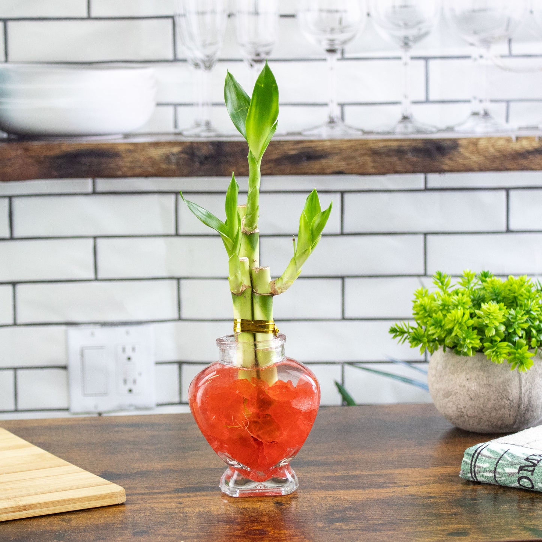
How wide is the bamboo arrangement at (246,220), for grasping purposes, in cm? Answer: I'd say 9.5 centimetres.
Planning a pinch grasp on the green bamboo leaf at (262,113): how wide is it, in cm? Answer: I'd estimate 2.1 centimetres.
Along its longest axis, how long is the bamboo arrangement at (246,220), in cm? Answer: Estimated 21.9 centimetres.
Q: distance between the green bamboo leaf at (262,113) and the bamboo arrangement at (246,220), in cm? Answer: About 8.3 centimetres, straight-line.
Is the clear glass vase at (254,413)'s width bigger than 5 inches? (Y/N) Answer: N
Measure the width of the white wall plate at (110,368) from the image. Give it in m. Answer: 0.101 metres
